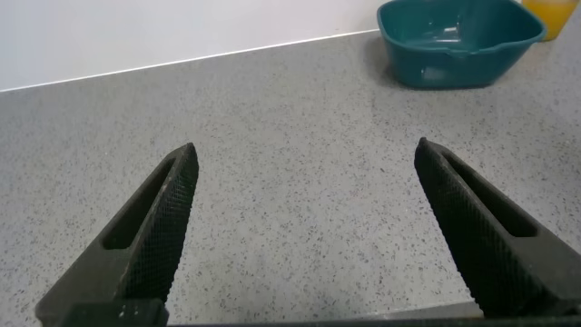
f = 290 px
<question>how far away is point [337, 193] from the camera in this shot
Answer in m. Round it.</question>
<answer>0.33 meters</answer>
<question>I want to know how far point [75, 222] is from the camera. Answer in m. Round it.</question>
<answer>0.34 meters</answer>
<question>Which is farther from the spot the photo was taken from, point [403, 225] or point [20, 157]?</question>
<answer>point [20, 157]</answer>
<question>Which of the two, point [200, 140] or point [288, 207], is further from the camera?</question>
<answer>point [200, 140]</answer>
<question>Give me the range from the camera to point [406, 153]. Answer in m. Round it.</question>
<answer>0.36 meters</answer>
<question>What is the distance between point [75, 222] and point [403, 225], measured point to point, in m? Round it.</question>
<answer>0.37 meters</answer>
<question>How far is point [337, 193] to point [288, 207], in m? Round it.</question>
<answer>0.06 meters</answer>
